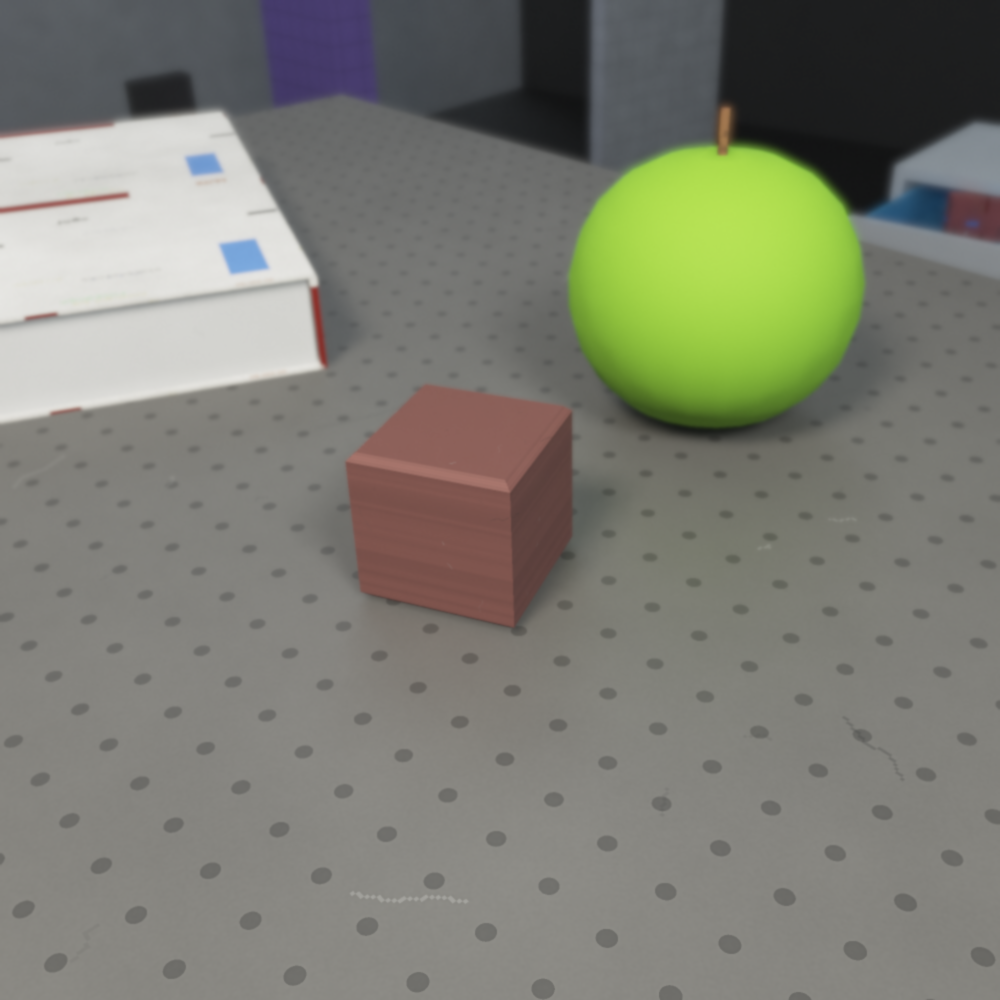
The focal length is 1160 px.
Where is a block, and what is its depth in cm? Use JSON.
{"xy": [463, 502], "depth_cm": 20.7}
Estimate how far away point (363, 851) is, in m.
0.175
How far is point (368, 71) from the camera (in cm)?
218.0
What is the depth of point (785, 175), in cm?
25.4
